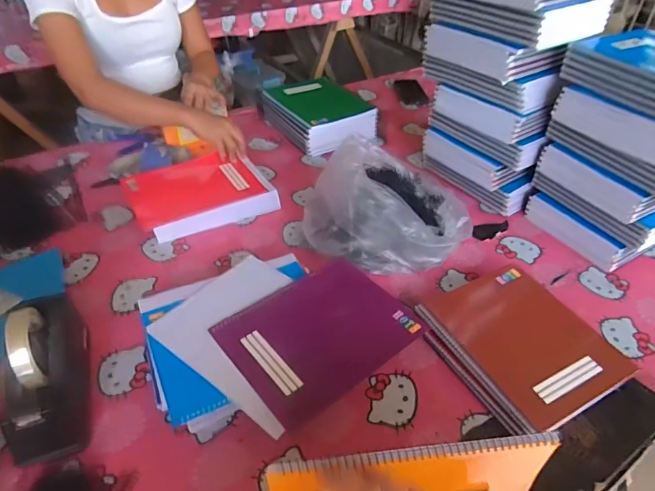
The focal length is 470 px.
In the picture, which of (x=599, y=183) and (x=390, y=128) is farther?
(x=390, y=128)

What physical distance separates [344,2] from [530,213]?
2035 millimetres

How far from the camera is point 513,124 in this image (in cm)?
86.2

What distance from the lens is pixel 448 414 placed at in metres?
0.648

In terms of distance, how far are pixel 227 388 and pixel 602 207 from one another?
2.382 feet

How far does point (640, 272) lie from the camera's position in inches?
33.61

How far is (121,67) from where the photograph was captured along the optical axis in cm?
117.7

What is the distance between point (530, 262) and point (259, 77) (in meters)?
2.110

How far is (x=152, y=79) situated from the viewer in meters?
1.257

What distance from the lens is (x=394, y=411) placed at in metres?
0.650

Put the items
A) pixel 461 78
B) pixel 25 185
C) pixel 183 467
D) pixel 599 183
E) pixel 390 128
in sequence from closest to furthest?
pixel 183 467 < pixel 599 183 < pixel 461 78 < pixel 25 185 < pixel 390 128

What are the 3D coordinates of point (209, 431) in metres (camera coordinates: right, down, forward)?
(-0.155, 0.247, 0.630)

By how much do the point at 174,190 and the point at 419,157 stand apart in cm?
58.8

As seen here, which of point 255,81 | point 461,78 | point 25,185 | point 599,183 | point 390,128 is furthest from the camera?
point 255,81

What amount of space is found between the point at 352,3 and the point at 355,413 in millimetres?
2498

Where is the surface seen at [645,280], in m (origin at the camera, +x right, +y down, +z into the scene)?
(0.599, 0.066, 0.839)

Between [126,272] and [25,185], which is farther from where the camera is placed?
[25,185]

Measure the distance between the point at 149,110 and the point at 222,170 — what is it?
8.04 inches

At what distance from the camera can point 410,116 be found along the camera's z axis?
53.40 inches

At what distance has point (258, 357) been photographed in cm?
64.9

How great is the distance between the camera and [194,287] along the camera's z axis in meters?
0.751

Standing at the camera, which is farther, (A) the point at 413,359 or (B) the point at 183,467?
(A) the point at 413,359

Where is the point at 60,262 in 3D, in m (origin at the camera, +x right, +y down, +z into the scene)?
(-0.483, 0.030, 0.885)
